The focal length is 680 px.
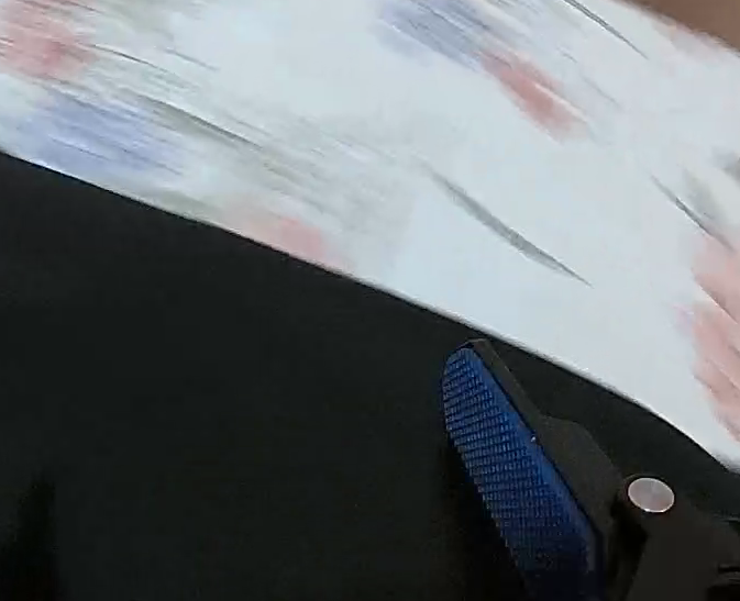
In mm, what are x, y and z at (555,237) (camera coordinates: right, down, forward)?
(76, -23, 270)

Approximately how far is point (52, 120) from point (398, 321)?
15.3 centimetres

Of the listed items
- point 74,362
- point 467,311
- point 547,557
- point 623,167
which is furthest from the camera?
point 623,167

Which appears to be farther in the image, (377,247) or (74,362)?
(377,247)

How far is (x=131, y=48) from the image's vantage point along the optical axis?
26.3 cm

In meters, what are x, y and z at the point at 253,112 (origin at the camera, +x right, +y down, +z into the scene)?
(-0.046, -0.075, 0.261)

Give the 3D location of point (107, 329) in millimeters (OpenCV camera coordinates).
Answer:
(-67, 9, 167)

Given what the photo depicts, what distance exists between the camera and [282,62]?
0.280m

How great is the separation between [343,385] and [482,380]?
70 mm

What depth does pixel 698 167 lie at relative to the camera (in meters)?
0.324

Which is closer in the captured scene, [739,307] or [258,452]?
[258,452]

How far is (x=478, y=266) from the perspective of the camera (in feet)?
0.829

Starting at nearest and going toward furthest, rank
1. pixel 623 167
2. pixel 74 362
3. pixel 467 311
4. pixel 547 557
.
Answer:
pixel 547 557 → pixel 74 362 → pixel 467 311 → pixel 623 167

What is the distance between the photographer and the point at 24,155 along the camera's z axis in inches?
8.73

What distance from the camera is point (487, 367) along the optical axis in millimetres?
114

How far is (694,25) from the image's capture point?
0.504 metres

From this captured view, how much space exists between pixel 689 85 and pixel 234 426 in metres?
0.341

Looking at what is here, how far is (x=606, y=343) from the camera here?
0.822 feet

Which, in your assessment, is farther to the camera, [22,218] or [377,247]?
[377,247]

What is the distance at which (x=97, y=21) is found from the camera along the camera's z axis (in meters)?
0.266

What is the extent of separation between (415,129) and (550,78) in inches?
3.76

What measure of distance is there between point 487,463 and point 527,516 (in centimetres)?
1.7

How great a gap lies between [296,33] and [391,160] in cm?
8.3
